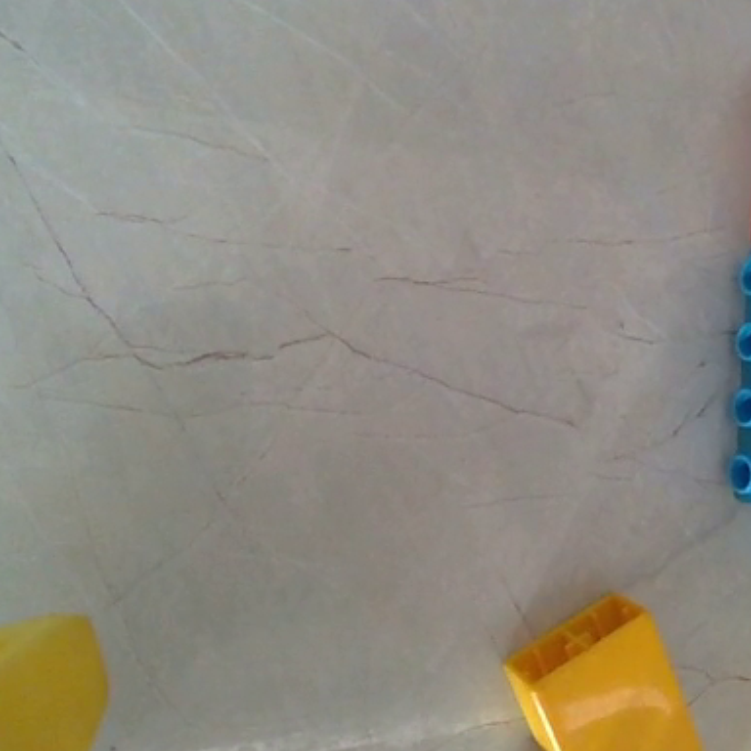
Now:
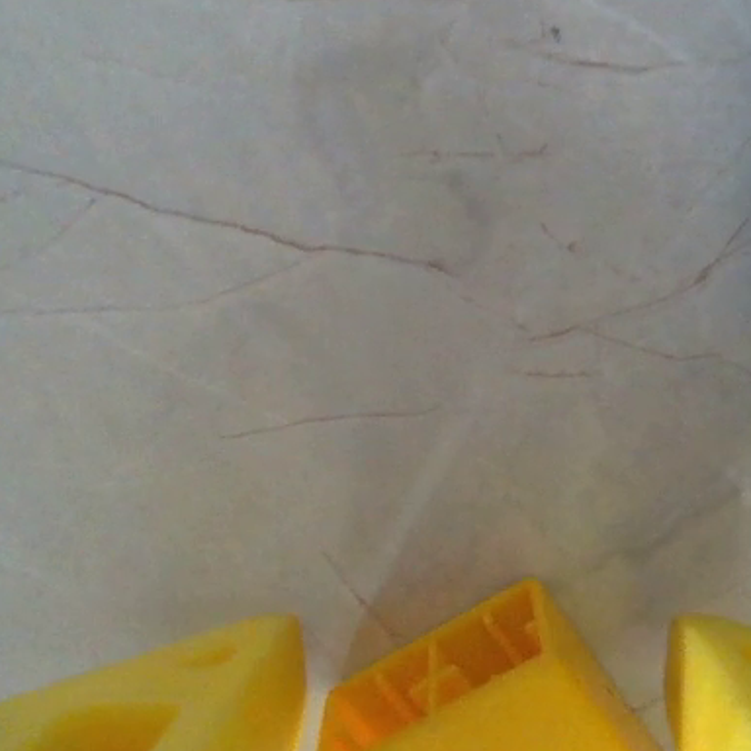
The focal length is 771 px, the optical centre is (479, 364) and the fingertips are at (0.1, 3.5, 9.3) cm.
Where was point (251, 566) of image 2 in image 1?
[464, 585]
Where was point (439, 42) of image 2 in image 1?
[576, 325]
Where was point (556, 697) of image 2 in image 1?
[641, 634]
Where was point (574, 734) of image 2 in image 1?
[651, 656]
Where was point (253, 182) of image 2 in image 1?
[496, 377]
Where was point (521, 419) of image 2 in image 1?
[600, 501]
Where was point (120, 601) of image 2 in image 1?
[389, 609]
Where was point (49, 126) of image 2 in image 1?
[412, 346]
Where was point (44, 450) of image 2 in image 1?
[370, 515]
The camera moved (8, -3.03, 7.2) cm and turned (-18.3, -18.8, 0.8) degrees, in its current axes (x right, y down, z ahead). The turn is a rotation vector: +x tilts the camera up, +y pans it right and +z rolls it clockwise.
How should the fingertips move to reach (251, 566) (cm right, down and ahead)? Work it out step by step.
Match in image 1: (464, 585)
Lens distortion: small
Corrected for the turn = (464, 585) rotated by (18.3, 18.8, -0.8) degrees = (724, 334)
Shift in x = 724 - 251 = 473 px
Pixels from centre = 724 - 479 = 245 px
Depth = (focal length · move right - pixels from centre · move ahead) / shift = (771 · 8 - 245 · 7.2) / 473 = (6168 - 1764) / 473 = 4404 / 473 = 9.3 cm
Right of the camera = (x - centre x) · depth / focal length = (251 - 479) · 9.3 / 771 = -2.8 cm
Down from the camera = (y - centre y) · depth / focal length = (566 - 364) · 9.3 / 771 = 2.4 cm
Offset = (right, down, depth) - fingertips = (-2.8, 2.4, 9.3) - (0.1, 3.5, 9.3) = (-2.9, -1.1, 0.0) cm
Would the fingertips close on that exact spot? maybe
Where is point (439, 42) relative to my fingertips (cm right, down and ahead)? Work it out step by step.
Match in image 1: (576, 325)
Lens distortion: small
Corrected for the turn = (576, 325) rotated by (18.3, 18.8, -0.8) degrees = (873, 40)
Shift in x = 873 - 439 = 434 px
Pixels from centre = 873 - 479 = 394 px
Depth = (focal length · move right - pixels from centre · move ahead) / shift = (771 · 8 - 394 · 7.2) / 434 = (6168 - 2836.8) / 434 = 3331.2 / 434 = 7.7 cm
Right of the camera = (x - centre x) · depth / focal length = (439 - 479) · 7.7 / 771 = -0.4 cm
Down from the camera = (y - centre y) · depth / focal length = (42 - 364) · 7.7 / 771 = -3.2 cm
Offset = (right, down, depth) - fingertips = (-0.4, -3.2, 7.7) - (0.1, 3.5, 9.3) = (-0.5, -6.7, -1.6) cm
Would the fingertips close on that exact spot? no
